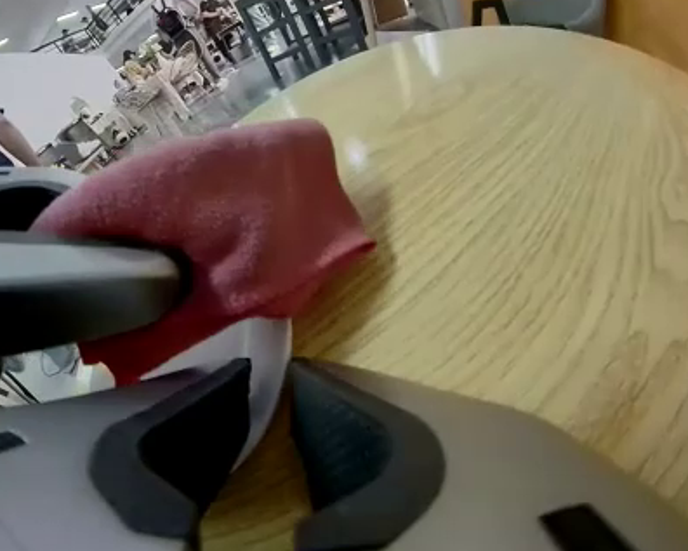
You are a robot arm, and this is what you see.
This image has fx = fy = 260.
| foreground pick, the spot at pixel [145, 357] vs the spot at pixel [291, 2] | spot at pixel [145, 357] |
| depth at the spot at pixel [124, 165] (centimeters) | 5.7 |
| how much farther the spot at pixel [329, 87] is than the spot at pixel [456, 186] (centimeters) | 11.4 |
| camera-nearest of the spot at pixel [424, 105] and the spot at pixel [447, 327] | spot at pixel [447, 327] |
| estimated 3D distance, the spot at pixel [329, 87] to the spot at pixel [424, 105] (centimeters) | 13.3 |
